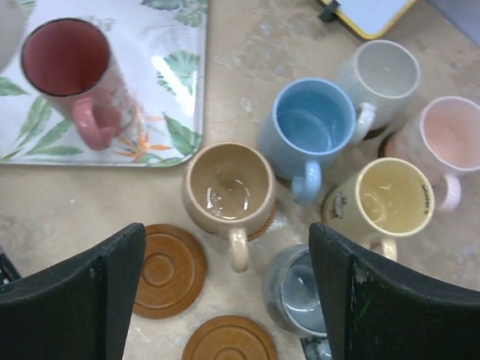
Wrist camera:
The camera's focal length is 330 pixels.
[request] In the camera view, does sliding the pink mug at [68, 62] toward the grey-blue cup at [308, 127] mean moving it right or left? Return JSON.
[reply] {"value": "right"}
[request] Suppose two grippers wait at opposite side edges of the image. Which one, right or left, has the shorter reach to the pink mug? Return JSON.
[reply] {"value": "left"}
[request] Taking x as the pixel column, increasing rightward, which object would argmax over x return: the tan cup at [228, 191] or the grey-blue cup at [308, 127]? Return JSON.
[reply] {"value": "the grey-blue cup"}
